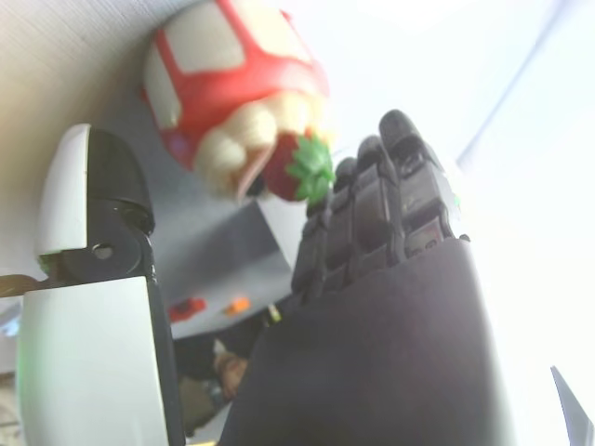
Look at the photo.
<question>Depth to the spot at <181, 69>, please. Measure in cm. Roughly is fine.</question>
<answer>The spot at <181, 69> sits about 9 cm away.</answer>
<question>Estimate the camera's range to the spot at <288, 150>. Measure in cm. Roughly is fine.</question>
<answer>10 cm, roughly.</answer>
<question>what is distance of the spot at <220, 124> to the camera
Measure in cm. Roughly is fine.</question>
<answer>The camera is 10 cm from the spot at <220, 124>.</answer>
